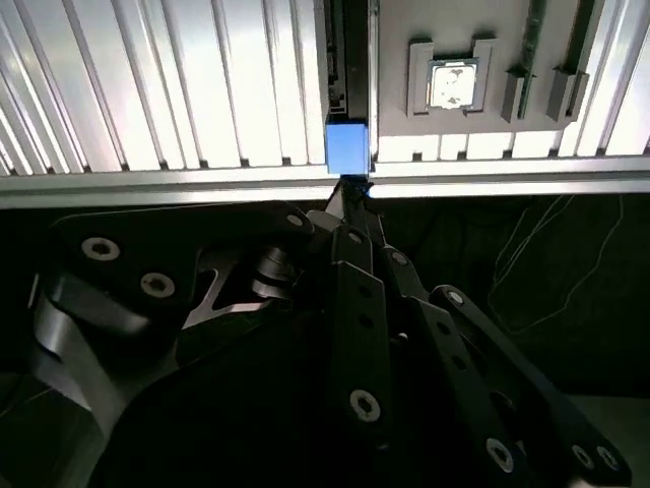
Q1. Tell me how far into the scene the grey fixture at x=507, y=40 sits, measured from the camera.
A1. approximately 0.298 m

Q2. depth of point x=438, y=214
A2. approximately 1.310 m

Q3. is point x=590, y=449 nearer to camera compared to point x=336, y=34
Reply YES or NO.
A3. YES

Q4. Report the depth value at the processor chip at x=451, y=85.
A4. approximately 0.307 m

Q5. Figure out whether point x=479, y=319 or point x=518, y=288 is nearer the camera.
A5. point x=479, y=319

